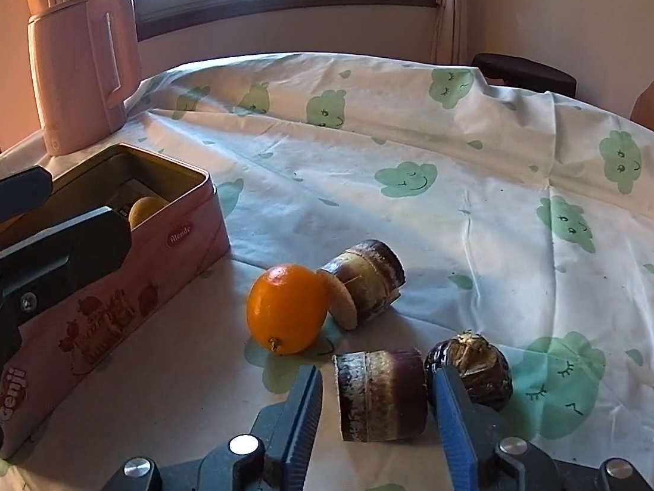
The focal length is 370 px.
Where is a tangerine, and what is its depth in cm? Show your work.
Location: (286, 309)
Opposite edges: (287, 264), (287, 354)
Span in pixels = 354 - 264 = 90 px
Actual span ≈ 3.7 cm
Depth = focal length * actual span / span in pixels = 370 * 3.7 / 90 = 15.2 cm
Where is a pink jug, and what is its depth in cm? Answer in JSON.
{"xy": [94, 86], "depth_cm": 31.6}
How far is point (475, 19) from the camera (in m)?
1.909
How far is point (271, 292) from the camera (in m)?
0.142
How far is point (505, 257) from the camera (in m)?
0.203
